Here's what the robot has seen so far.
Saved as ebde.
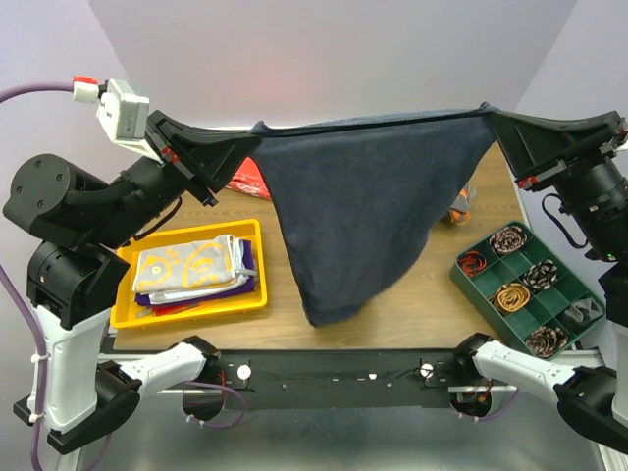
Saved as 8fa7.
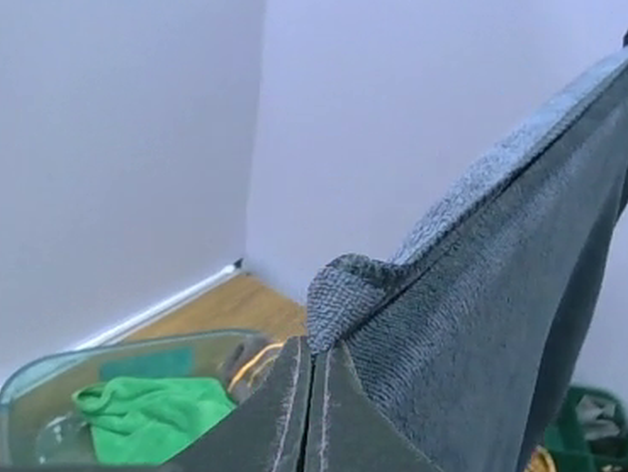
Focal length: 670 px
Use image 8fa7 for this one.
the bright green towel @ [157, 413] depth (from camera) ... 85cm
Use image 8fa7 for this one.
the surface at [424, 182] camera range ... 98cm
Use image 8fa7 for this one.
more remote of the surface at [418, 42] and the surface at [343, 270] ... the surface at [418, 42]
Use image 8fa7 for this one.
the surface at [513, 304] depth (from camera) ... 20cm
